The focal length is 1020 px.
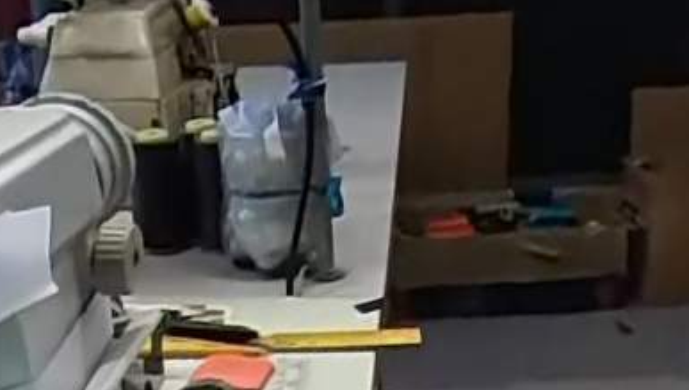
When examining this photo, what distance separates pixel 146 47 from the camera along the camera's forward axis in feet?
3.727

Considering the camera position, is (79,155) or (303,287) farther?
(303,287)

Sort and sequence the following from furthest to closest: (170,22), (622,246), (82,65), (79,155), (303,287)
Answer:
(622,246), (170,22), (82,65), (303,287), (79,155)

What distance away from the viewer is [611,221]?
274.7 centimetres

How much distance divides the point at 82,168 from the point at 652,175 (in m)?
2.509

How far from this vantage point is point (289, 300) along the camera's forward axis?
842 millimetres

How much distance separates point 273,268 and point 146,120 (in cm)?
30.1

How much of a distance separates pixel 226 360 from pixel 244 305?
95 mm

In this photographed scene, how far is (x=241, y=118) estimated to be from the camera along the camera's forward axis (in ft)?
2.874

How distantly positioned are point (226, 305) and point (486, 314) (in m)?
1.939

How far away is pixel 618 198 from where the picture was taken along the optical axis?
9.305 ft

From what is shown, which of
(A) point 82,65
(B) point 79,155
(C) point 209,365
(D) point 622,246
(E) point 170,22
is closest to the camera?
(B) point 79,155

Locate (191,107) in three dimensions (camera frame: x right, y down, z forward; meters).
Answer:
(-0.176, -0.100, 1.171)

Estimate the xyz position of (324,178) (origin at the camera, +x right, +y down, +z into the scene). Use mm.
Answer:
(-17, -14, 870)

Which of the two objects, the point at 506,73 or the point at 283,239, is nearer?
the point at 283,239

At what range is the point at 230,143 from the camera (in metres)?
0.889

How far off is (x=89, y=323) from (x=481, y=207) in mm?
2350

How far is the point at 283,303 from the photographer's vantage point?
0.835 metres

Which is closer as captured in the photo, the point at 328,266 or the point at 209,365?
the point at 209,365

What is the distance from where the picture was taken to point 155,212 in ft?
3.361

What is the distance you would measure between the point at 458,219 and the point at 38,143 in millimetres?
2364

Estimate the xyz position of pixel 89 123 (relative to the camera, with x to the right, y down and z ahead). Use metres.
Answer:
(-0.159, -0.045, 0.632)

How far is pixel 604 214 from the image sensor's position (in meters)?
2.801
